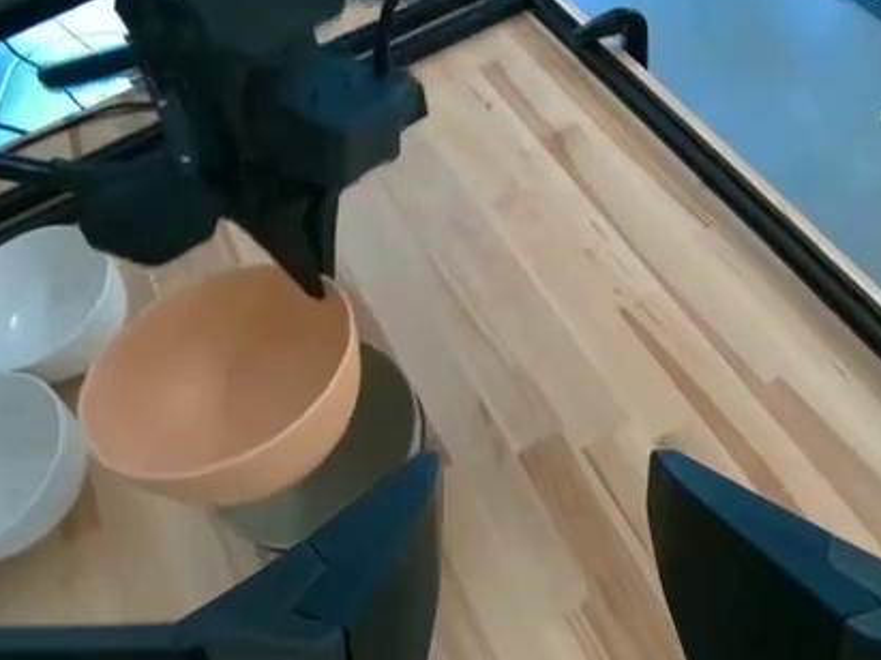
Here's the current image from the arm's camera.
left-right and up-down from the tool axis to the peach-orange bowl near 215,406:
Left by 0.176 m, down by 0.118 m
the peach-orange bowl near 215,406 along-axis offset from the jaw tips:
0.288 m
